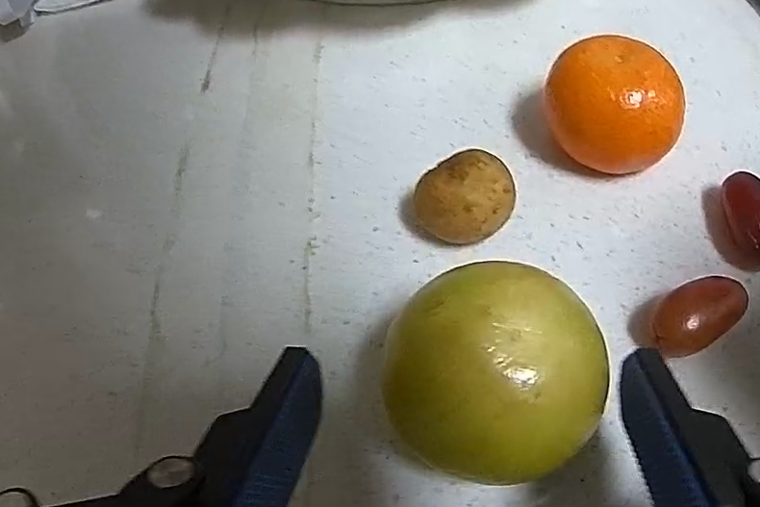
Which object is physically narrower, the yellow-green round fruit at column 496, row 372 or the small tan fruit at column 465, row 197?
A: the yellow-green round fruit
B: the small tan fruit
B
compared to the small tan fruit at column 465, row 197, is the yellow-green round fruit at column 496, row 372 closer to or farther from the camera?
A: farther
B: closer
B
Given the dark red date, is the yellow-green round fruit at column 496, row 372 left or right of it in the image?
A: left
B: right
A
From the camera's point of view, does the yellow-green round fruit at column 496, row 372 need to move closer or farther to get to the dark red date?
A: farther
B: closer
A
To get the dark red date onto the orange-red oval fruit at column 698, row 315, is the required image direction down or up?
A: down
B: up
A
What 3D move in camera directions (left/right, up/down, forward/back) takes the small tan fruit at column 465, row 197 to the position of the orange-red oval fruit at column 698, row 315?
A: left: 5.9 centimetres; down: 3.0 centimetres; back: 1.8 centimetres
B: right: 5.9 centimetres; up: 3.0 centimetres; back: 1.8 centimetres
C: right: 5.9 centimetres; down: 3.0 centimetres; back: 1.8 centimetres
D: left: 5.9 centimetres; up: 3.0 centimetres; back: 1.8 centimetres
C
